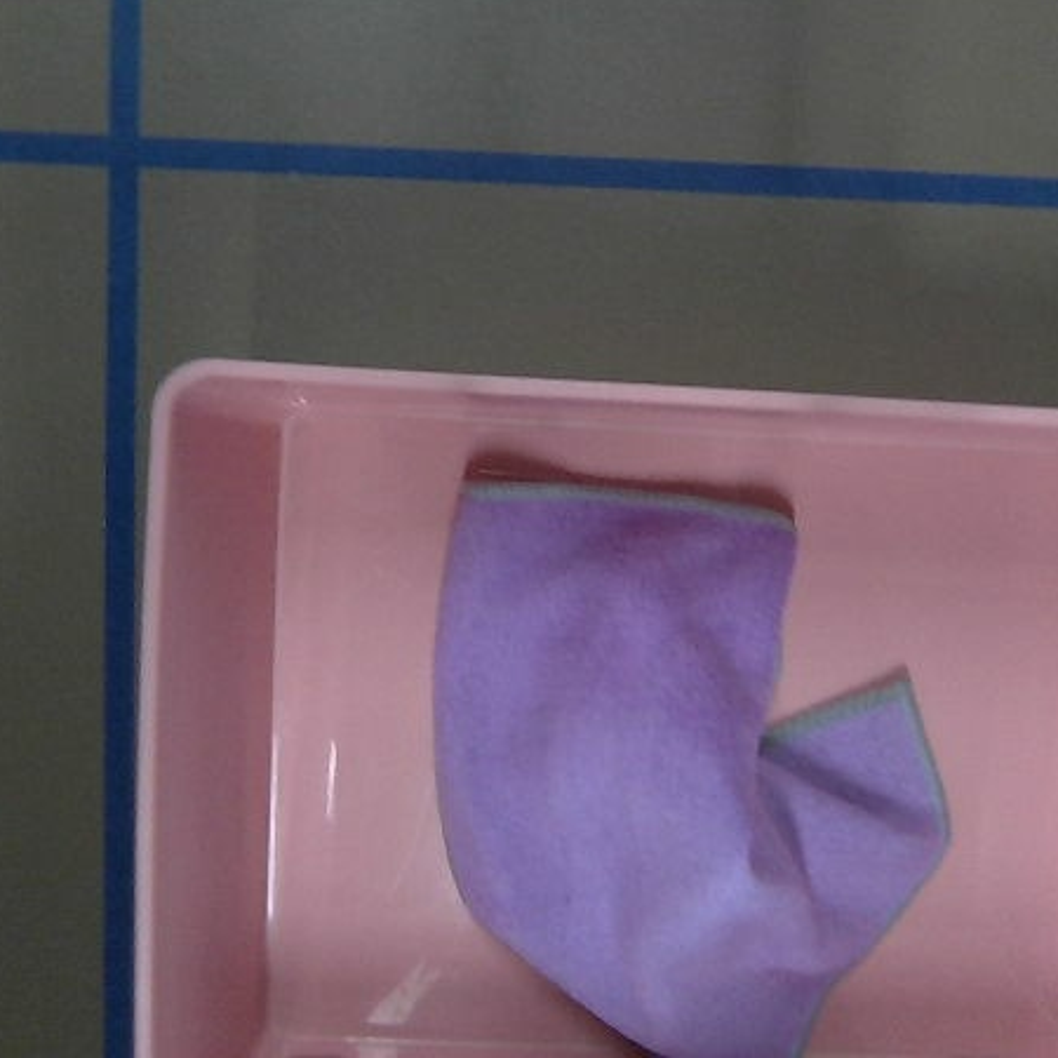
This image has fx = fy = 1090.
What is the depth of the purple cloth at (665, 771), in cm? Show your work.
True size ≈ 17.3 cm
Edge pixels: (438, 771), (934, 771)
Size in pixels = 934 - 438 = 496 px
Depth = focal length × true size / size in pixels = 1090 × 17.3 / 496 = 38.0 cm
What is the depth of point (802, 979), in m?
0.36
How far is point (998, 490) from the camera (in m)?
0.38
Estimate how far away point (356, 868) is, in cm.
38.2
